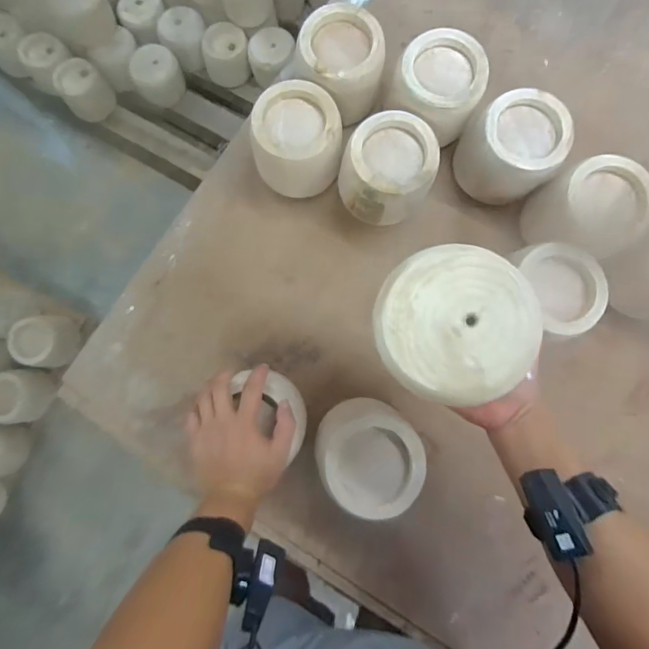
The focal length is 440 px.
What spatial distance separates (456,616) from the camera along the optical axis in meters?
0.65

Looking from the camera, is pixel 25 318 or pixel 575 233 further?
pixel 25 318

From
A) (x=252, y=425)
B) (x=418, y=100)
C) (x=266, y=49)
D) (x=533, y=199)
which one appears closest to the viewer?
(x=252, y=425)

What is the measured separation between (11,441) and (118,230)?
0.64m

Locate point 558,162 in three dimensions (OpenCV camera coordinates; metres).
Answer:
(0.311, -0.219, 0.581)

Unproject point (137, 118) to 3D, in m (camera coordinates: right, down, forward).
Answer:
(-0.538, -0.596, 1.203)

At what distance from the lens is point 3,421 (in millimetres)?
1097

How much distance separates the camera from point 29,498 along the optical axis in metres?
1.23

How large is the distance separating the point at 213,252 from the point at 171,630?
0.47 m

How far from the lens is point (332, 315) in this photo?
0.71m

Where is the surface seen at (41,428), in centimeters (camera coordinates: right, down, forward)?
(-75.7, 26.7, 119.5)

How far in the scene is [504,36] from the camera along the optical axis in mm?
720

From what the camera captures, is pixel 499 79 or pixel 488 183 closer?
pixel 488 183

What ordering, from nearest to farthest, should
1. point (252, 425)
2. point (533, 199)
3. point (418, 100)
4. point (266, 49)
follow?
point (252, 425)
point (418, 100)
point (533, 199)
point (266, 49)

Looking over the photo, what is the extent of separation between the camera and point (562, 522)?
1.314 ft

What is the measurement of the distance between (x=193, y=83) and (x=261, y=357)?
0.94 metres

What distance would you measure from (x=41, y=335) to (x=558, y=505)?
114.4cm

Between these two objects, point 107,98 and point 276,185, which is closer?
point 276,185

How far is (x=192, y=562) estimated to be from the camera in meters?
0.39

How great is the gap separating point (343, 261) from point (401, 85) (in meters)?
0.27

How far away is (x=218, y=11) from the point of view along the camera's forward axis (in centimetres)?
113.2

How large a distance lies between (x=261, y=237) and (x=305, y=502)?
400mm

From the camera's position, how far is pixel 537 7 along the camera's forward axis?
2.350 ft
